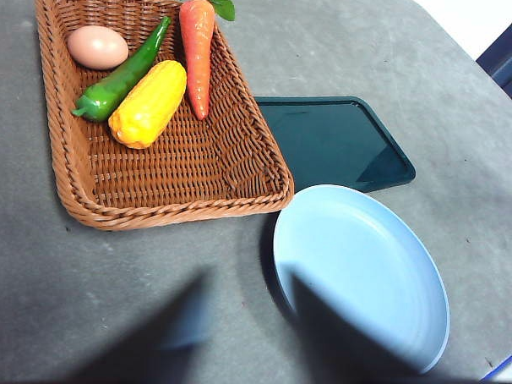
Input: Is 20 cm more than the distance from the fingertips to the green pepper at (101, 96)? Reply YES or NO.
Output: NO
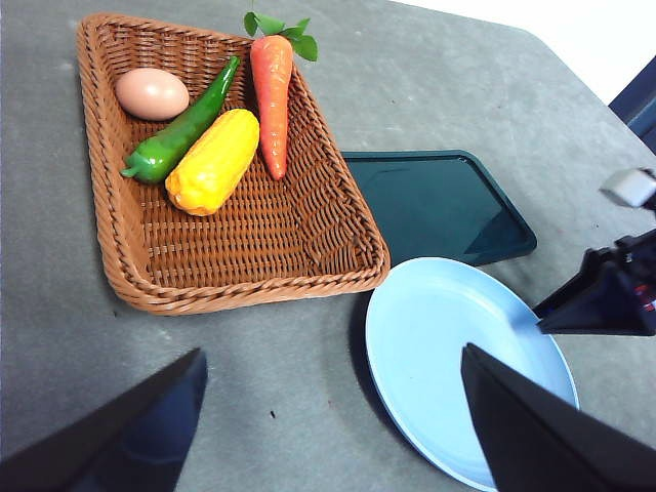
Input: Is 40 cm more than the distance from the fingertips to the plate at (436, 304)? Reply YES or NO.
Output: YES
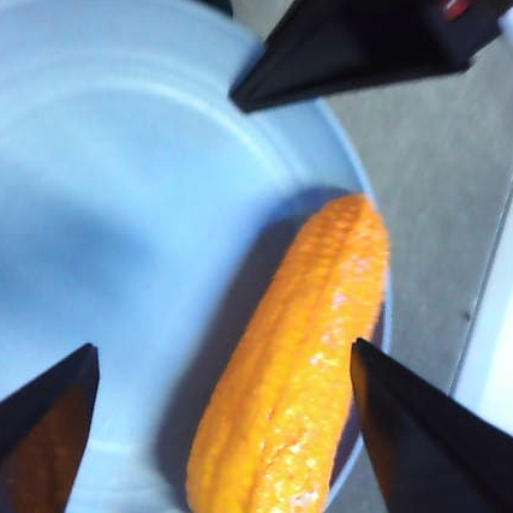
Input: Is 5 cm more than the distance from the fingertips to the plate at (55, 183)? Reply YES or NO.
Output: NO
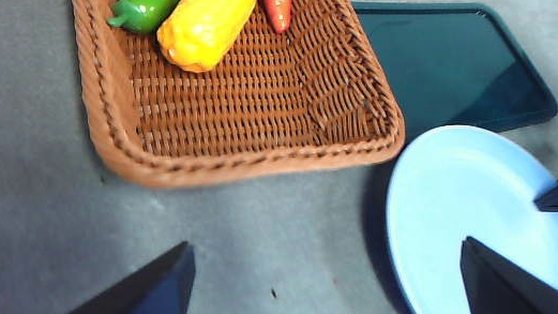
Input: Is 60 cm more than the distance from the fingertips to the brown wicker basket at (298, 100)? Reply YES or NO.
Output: YES
